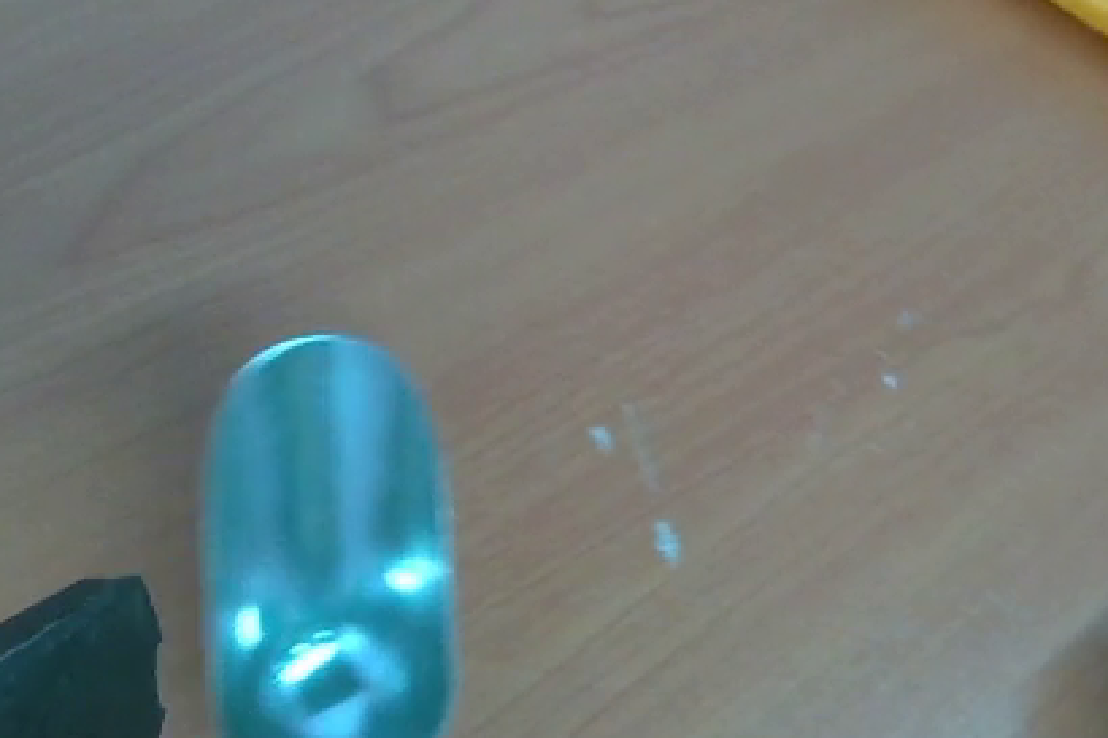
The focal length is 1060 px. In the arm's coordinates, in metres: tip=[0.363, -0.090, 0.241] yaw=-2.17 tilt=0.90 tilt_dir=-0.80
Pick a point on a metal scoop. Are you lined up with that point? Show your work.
Metal scoop: pixel (328, 504)
Where the gripper would land if it went straight down: (451, 725)
Gap right in the image ~ -0.038 m
Gap up in the image ~ 0.050 m
Image right, in the arm's axes = (cos(yaw), sin(yaw)) = (cos(-2.17), sin(-2.17)) = (-0.564, -0.826)
Image up, in the arm's axes = (-sin(yaw), cos(yaw)) = (0.826, -0.564)
Move = gap right * image right + gap up * image up = -0.038 * (-0.564, -0.826) + 0.050 * (0.826, -0.564) = (0.063, 0.003) m
Goal = tip + move = (0.363, -0.090) + (0.063, 0.003) = (0.426, -0.087) m
Length of the move = sqrt(0.063**2 + 0.003**2) = 0.063 m
Lined up (within 0.02 m)? 0.063 >= 0.02, so no
